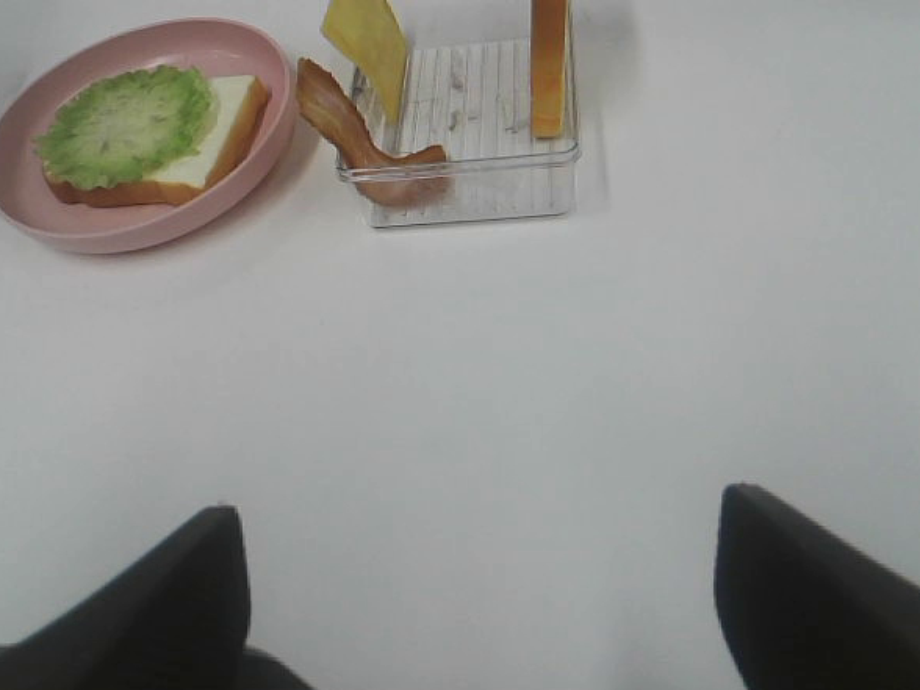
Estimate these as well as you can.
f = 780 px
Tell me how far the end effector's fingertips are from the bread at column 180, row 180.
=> 411 millimetres
